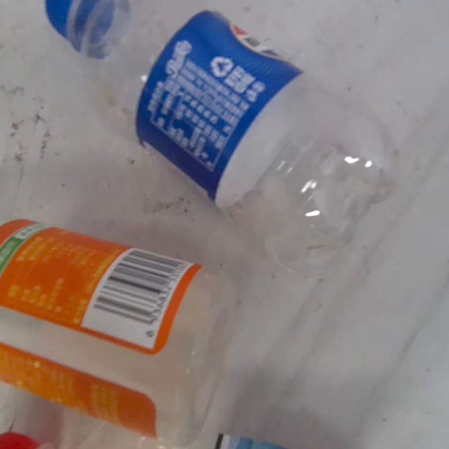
If the goal is to get the bottle seen at (75, 317) nearer the photo's vertical midline, should I tap its left or right side?
left
Would the barcode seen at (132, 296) be cut away before the middle if you cropped the photo bit by bit from its left side?
yes
